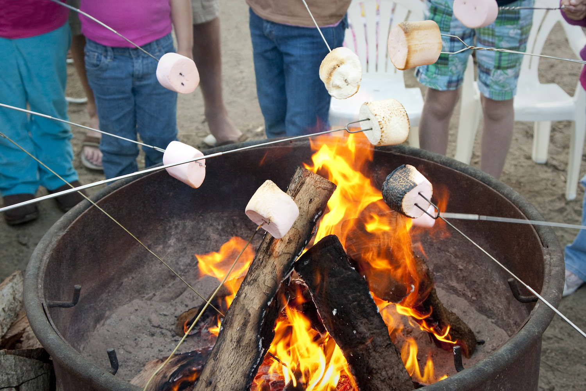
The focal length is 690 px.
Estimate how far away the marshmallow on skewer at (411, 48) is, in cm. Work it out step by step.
Edge pixels: (387, 45), (442, 45)
True size ~ 5.4 cm
Size in the image = 442 - 387 = 55 px
Distance = focal length * true size / size in the image = 690 * 5.4 / 55 = 67.7 cm
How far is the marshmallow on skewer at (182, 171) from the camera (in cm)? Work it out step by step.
Edge pixels: (163, 153), (205, 176)
True size ~ 4.7 cm
Size in the image = sqrt((205 - 163)**2 + (176 - 153)**2) = 48 px
Distance = focal length * true size / size in the image = 690 * 4.7 / 48 = 67.6 cm
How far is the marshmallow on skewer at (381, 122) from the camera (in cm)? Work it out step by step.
Edge pixels: (359, 123), (409, 122)
True size ~ 4.9 cm
Size in the image = sqrt((409 - 359)**2 + (123 - 122)**2) = 50 px
Distance = focal length * true size / size in the image = 690 * 4.9 / 50 = 67.6 cm
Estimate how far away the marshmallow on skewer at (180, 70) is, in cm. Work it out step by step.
Edge pixels: (156, 72), (198, 73)
True size ~ 4.5 cm
Size in the image = sqrt((198 - 156)**2 + (73 - 72)**2) = 42 px
Distance = focal length * true size / size in the image = 690 * 4.5 / 42 = 73.9 cm
